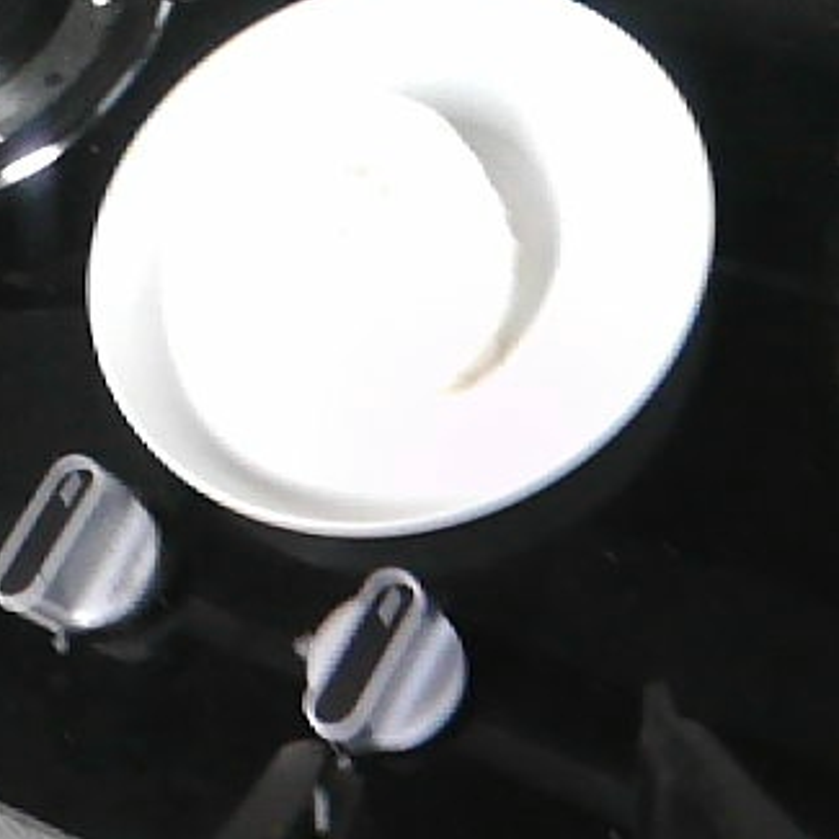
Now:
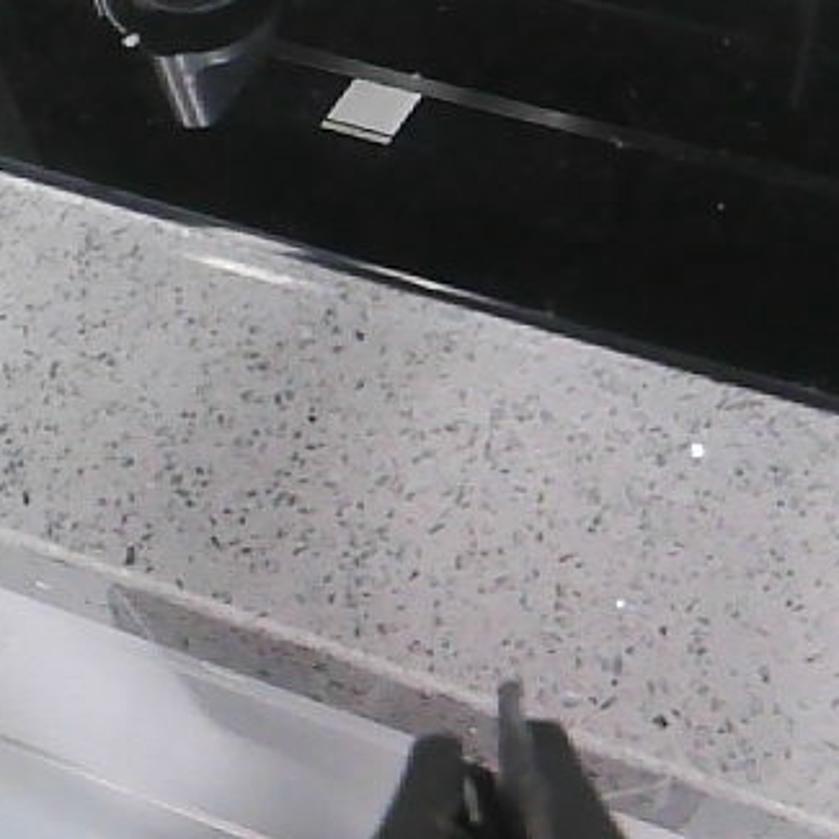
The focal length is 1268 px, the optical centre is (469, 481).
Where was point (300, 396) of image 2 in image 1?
out of view
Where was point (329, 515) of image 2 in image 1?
out of view
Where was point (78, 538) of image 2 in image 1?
out of view
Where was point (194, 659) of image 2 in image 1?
out of view
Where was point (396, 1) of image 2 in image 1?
[598, 729]
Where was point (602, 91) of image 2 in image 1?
out of view
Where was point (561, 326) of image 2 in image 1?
out of view
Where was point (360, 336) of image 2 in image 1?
out of view
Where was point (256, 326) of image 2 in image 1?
out of view
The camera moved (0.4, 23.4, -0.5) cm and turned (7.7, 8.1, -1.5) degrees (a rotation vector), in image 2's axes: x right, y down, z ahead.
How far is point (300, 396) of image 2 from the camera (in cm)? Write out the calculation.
In image 1: out of view, so can't triangulate
Depth ≈ 28.1 cm
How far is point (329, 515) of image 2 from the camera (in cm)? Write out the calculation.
In image 1: out of view, so can't triangulate
Depth ≈ 26.7 cm
